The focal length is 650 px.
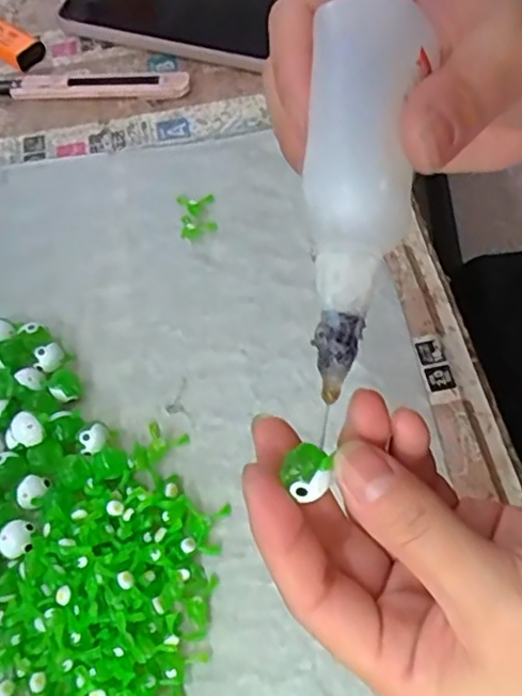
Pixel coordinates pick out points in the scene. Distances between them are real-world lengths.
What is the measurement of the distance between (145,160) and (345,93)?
0.256 meters

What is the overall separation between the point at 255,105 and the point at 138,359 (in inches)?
7.41

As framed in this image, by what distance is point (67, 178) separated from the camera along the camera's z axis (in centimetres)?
39.4

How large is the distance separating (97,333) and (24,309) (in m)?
0.044

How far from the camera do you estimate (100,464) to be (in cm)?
29.0

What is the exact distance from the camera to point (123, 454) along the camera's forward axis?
0.961 ft

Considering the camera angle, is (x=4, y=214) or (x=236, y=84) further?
(x=236, y=84)

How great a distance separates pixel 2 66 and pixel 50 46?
0.116 ft

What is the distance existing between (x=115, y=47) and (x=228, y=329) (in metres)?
0.241

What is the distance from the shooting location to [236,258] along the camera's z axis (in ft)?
1.159

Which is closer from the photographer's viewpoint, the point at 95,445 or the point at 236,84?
the point at 95,445

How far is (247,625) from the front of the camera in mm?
262

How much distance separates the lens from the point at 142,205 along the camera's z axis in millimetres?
376

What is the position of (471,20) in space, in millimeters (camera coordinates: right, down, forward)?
(58, -90, 176)

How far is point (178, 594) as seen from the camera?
263mm

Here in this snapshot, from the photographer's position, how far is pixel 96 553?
0.880ft

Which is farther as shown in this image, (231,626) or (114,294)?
(114,294)

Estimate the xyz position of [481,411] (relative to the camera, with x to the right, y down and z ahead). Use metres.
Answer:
(0.105, 0.030, 0.305)

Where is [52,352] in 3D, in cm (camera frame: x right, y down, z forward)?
(-10.0, 0.2, 31.9)

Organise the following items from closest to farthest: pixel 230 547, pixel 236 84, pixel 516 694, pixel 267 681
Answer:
pixel 516 694 < pixel 267 681 < pixel 230 547 < pixel 236 84

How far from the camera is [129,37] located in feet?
1.457

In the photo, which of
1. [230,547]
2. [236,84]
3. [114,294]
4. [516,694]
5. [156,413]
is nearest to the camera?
[516,694]

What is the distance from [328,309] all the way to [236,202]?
223 mm
